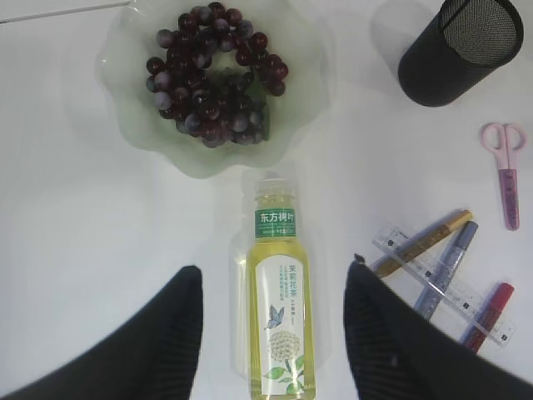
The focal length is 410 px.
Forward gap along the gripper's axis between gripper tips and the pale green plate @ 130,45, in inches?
13.2 in

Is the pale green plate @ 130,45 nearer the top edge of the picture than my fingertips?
yes

